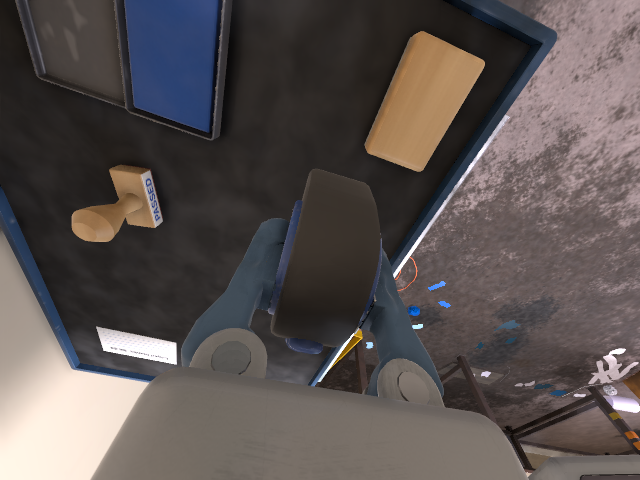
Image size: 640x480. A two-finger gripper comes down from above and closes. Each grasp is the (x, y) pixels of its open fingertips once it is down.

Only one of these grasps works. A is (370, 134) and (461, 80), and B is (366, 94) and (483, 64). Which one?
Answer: B

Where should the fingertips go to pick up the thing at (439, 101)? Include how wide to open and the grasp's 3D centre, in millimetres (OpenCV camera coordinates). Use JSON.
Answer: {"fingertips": [[371, 91], [453, 125]], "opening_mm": 78, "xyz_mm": [79, -110, 200]}

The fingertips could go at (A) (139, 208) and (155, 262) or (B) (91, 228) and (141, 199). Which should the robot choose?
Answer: B

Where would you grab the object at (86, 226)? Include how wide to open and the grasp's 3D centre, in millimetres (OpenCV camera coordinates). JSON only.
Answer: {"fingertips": [[66, 193], [154, 232]], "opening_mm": 74, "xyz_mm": [-189, -24, 216]}

